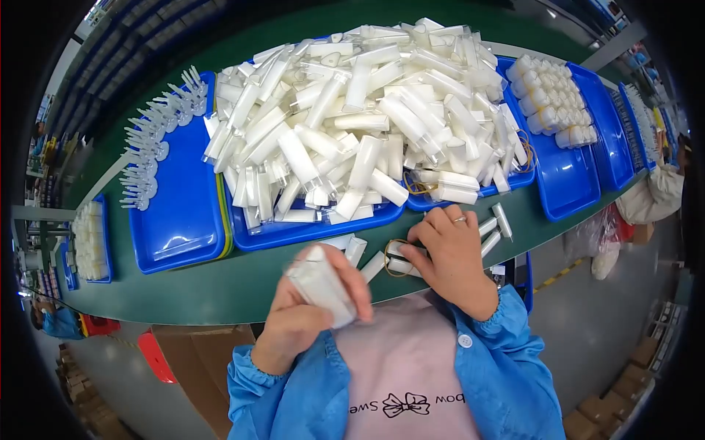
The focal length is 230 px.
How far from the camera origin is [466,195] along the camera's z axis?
0.267 meters

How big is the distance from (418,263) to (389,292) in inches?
2.90

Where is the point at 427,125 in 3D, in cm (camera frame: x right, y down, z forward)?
(7.3, -9.5, 21.1)

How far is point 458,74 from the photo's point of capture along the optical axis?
0.212m

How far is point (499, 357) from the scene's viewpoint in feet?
0.728

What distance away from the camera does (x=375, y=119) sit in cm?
22.0

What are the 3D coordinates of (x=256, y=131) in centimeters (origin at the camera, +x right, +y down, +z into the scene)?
(-11.7, -10.1, 23.1)

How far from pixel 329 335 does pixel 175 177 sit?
35.3 centimetres

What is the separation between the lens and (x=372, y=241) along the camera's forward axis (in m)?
0.313

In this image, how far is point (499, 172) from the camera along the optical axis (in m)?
0.279

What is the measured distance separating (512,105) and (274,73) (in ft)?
1.244

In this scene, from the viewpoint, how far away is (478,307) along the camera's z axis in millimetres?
237

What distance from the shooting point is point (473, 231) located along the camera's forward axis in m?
0.256

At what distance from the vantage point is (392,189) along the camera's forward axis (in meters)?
0.254

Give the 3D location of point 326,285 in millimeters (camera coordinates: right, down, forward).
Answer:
(-24, 54, 174)

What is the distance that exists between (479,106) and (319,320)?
0.305 m

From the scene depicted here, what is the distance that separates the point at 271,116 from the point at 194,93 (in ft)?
0.703

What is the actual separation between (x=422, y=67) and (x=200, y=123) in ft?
1.140
